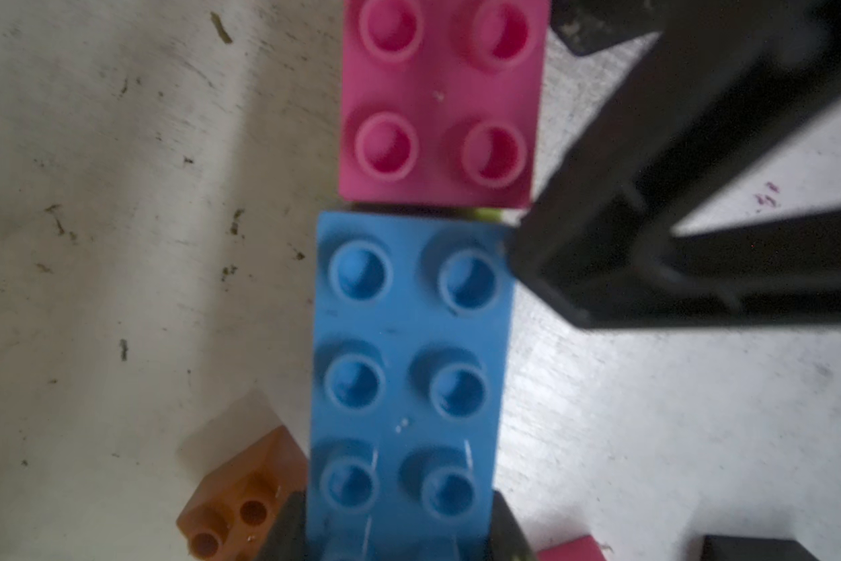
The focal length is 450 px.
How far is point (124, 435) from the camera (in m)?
0.140
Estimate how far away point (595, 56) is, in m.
0.123
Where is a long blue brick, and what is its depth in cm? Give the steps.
Pixel: (407, 373)
Endpoints: (310, 407), (499, 417)
Size in pixels = sqrt((499 - 310)**2 + (417 - 407)**2) = 189 px
Real size ~ 3.4 cm
Depth = focal length * real size / size in pixels = 450 * 3.4 / 189 = 8.1 cm
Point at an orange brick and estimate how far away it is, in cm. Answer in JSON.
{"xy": [232, 506], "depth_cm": 12.2}
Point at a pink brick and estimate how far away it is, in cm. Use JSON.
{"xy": [442, 91], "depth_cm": 6.9}
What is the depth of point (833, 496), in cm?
14.5
